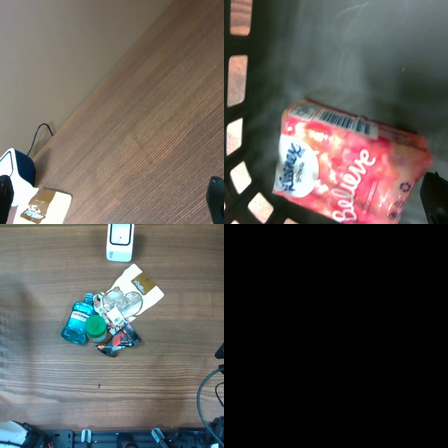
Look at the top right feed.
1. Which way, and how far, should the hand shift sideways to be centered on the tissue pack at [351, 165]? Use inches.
0.6 inches right
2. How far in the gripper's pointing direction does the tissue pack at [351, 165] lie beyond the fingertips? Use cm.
about 0.5 centimeters
